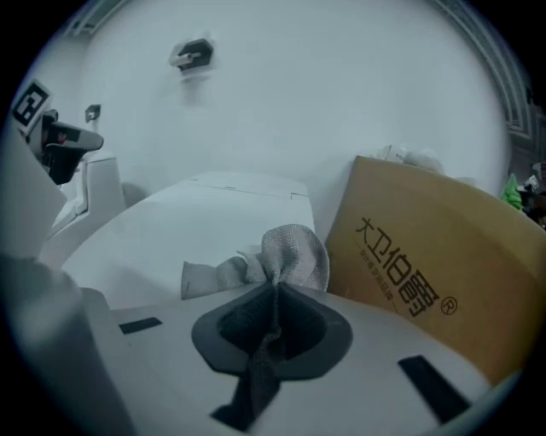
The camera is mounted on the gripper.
camera range to point (372, 185) - 39 cm
more distant of point (268, 124) / point (327, 240) - Point (327, 240)
camera-to-point (294, 101) distance - 43 cm
estimated depth of point (343, 128) - 46 cm
camera depth of point (221, 156) - 56 cm
depth to point (291, 195) - 35 cm
